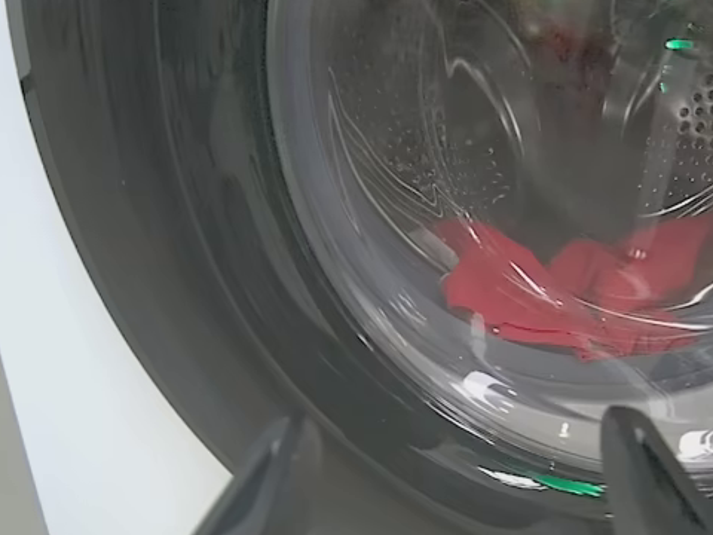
Ranking point <82, 504> and point <269, 162> by distance from the camera, which comes out farther?
Point <82, 504>
What is the depth value of point <116, 495>? Answer in centimetres.
~42.1 cm
Give the depth of point <326, 183> relative to the camera. Answer in centimetres.
~32.9 cm
Using depth, how far is point <244, 185> from point <45, 242>? Answer in centimetres.
~9.9 cm
In this photo, does point <244, 185> lie less than 20 cm from the point the shot was taken from? Reply YES or NO.
NO
